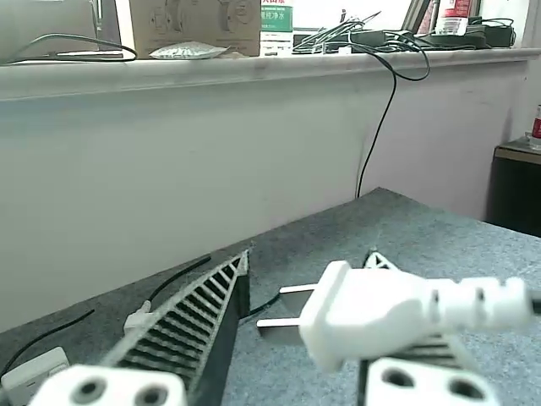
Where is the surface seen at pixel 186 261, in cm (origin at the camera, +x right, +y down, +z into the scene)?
(-12.1, 8.2, 54.3)

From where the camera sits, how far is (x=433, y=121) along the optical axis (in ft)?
2.725

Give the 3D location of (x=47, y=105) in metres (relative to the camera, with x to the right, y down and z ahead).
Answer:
(-0.223, -0.098, 0.382)

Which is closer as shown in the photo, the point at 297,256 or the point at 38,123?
the point at 38,123

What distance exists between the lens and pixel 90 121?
0.412 m

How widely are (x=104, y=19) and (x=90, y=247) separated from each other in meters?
0.258

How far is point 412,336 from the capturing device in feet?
0.280

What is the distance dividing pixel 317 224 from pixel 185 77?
32.6 cm

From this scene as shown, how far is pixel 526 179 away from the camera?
1204 mm

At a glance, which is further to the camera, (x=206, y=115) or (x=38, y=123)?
(x=206, y=115)

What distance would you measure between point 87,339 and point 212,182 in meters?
0.242

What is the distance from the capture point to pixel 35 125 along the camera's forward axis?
0.382 m

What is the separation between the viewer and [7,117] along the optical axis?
364 millimetres

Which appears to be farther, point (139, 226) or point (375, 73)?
point (375, 73)

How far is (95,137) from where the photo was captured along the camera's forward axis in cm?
42.1

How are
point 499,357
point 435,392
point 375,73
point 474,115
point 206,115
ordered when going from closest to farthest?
point 435,392
point 499,357
point 206,115
point 375,73
point 474,115

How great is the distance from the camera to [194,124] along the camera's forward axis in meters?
0.489

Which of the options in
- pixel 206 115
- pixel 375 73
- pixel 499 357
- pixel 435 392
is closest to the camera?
pixel 435 392

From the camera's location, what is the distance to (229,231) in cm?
57.5

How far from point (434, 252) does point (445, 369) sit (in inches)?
20.38

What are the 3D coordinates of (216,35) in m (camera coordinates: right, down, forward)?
(-0.073, -0.225, 0.512)

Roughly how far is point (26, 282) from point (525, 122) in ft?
4.301

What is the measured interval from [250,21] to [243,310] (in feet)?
1.647
